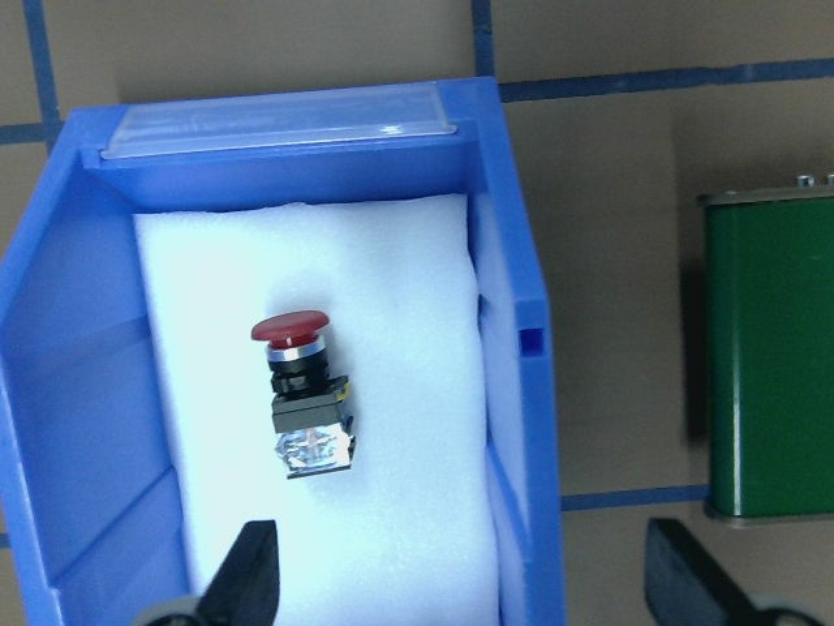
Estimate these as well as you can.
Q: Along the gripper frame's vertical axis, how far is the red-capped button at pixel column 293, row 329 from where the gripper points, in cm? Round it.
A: Go 4 centimeters up.
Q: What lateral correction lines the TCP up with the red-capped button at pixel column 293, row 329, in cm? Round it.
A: 7 centimeters left, more or less.
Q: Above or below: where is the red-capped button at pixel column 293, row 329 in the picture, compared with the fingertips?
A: The red-capped button at pixel column 293, row 329 appears above the fingertips in the picture.
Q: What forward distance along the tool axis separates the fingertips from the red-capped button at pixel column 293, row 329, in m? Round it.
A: Roughly 0.12 meters ahead of the tips.
